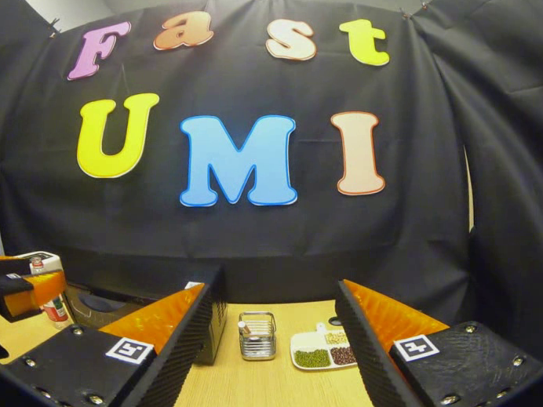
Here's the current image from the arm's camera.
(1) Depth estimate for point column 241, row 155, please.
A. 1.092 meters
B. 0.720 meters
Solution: B
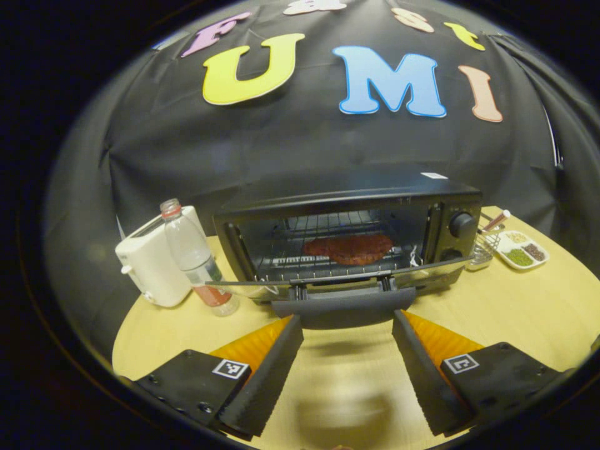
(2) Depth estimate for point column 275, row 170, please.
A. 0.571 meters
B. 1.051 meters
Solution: A
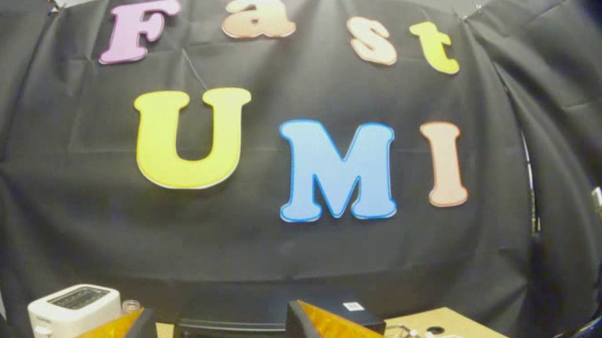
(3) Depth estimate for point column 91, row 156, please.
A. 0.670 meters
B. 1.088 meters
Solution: A
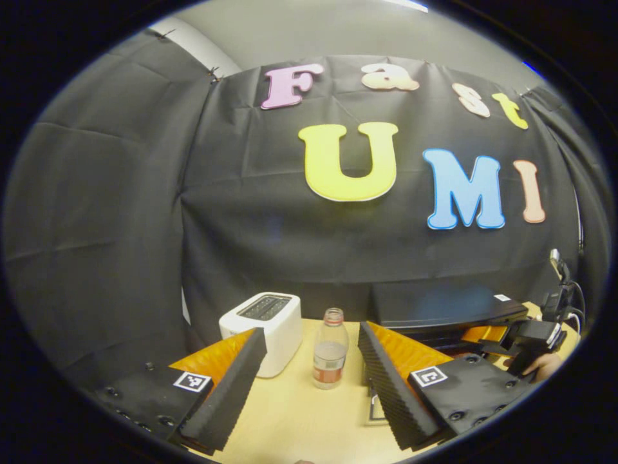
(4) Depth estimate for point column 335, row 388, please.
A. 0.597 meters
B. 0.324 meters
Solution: B
